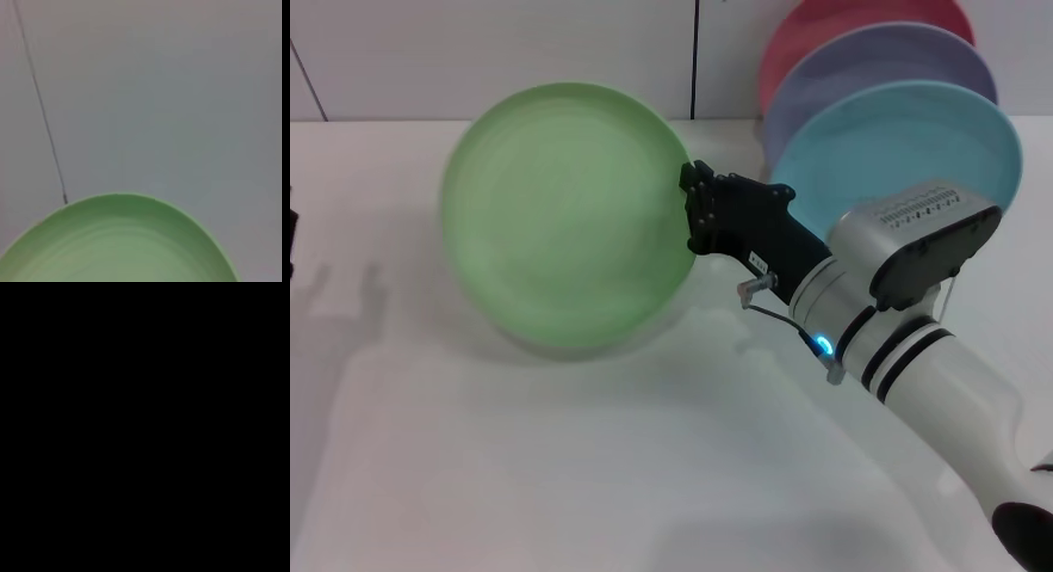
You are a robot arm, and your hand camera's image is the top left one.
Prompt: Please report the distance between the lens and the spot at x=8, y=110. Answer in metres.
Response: 0.57 m

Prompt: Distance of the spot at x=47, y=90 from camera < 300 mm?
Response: No

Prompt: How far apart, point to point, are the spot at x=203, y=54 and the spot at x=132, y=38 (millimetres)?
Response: 94 mm

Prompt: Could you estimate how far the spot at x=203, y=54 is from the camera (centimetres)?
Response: 39 cm

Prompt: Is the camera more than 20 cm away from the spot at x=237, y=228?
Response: Yes

